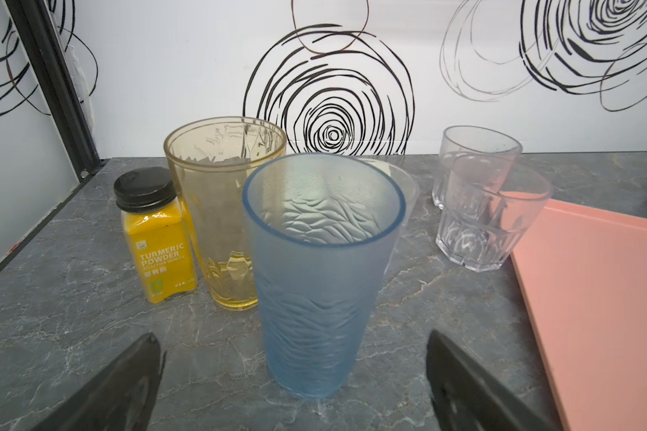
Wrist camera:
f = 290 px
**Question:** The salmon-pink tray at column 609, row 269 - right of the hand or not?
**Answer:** Yes.

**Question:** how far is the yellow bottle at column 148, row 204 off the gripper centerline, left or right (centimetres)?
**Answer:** Left 10.4 centimetres.

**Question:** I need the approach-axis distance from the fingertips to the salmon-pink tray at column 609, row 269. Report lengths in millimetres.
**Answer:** Roughly 162 millimetres.

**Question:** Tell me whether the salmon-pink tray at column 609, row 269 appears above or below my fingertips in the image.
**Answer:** Above.

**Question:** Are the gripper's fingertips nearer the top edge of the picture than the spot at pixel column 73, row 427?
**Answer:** Yes.

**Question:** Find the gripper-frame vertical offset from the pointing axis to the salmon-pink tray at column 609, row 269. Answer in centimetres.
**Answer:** Down 12.1 centimetres.

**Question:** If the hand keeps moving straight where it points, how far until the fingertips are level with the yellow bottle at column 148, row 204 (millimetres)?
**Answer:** Roughly 119 millimetres.

